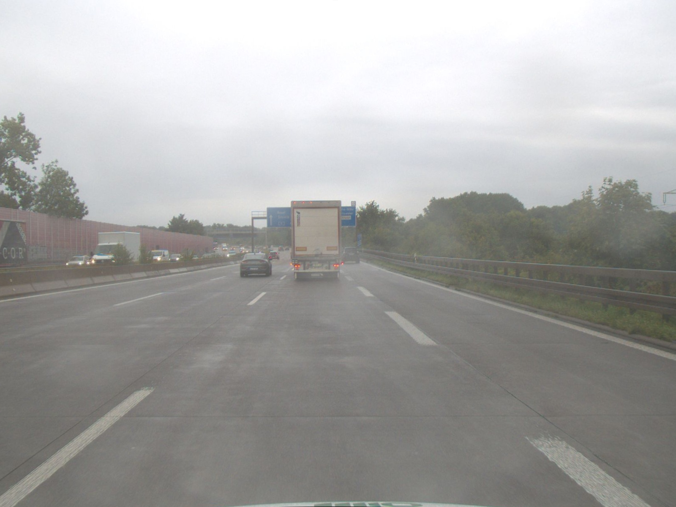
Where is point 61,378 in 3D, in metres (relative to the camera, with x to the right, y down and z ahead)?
(-3.35, 1.44, 8.24)

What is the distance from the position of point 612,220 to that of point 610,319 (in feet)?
40.3

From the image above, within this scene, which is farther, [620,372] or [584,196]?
[584,196]

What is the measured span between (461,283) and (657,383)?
19228 mm

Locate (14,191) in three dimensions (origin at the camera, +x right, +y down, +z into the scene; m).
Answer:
(-37.09, -6.81, 77.76)

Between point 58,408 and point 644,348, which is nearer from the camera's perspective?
point 58,408

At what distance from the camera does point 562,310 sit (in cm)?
1615

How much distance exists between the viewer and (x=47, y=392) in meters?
7.36

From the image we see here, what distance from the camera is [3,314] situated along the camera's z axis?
1677cm

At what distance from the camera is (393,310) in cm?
1765

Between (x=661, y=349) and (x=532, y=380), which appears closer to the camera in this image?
(x=532, y=380)

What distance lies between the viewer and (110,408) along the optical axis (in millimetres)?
6664

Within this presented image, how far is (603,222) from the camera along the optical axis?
2470 cm

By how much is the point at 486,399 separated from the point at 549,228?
67.5 metres

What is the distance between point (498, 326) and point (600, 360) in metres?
4.41

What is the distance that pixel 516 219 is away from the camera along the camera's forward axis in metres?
75.3

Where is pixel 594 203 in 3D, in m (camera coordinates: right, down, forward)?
(10.23, -1.89, 27.29)

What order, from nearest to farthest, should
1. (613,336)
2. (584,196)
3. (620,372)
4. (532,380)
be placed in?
(532,380) < (620,372) < (613,336) < (584,196)

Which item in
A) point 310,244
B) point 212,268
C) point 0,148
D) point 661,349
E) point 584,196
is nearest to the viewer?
point 661,349

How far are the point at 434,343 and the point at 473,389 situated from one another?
388cm

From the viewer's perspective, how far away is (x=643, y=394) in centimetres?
734

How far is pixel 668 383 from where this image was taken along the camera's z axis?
798cm

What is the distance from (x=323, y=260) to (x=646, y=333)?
75.1 feet
